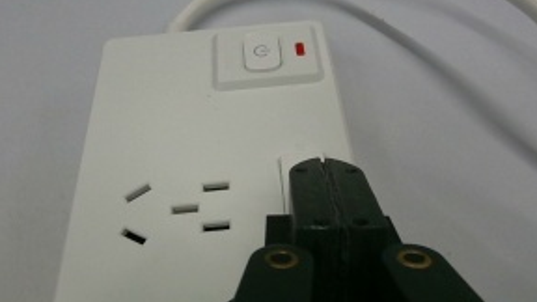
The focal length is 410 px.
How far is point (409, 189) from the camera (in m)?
0.144
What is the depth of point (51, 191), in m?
0.148
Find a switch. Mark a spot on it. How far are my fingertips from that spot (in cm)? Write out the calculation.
Where the fingertips would meet: pixel (318, 191), depth ~ 11.2 cm
Switch: pixel (261, 41), depth ~ 14.6 cm
Forward = object depth - fingertip depth = 14.6 - 11.2 = 3.4 cm
Right of the fingertips ~ -1.8 cm
Down from the fingertips ~ -5.2 cm
Distance = sqrt(forward**2 + right**2 + down**2) = sqrt(3.4**2 + (-1.8)**2 + (-5.2)**2) = 6.5 cm
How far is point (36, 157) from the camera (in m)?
0.156
